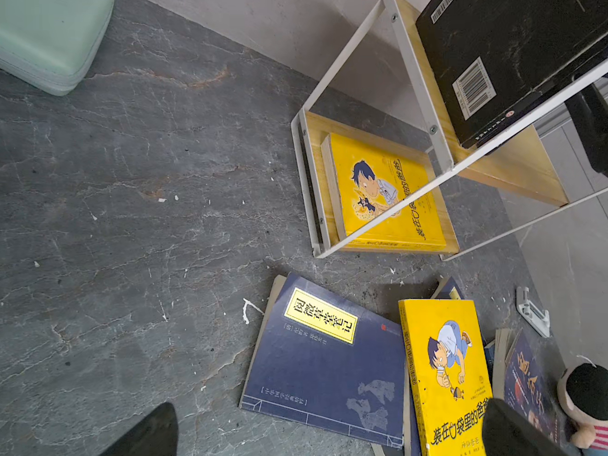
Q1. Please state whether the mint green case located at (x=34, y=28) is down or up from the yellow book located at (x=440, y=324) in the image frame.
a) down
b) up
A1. b)

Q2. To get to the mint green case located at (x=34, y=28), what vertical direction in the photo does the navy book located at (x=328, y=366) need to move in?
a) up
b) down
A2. a)

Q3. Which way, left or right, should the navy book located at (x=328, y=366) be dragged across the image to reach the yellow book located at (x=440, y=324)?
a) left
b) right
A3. b)

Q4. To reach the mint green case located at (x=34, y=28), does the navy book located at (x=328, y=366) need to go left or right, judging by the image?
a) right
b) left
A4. b)

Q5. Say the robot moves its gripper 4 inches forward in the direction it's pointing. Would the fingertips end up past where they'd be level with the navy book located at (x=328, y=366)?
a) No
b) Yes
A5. a)

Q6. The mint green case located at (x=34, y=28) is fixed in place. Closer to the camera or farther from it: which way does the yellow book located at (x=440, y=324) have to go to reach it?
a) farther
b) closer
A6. b)

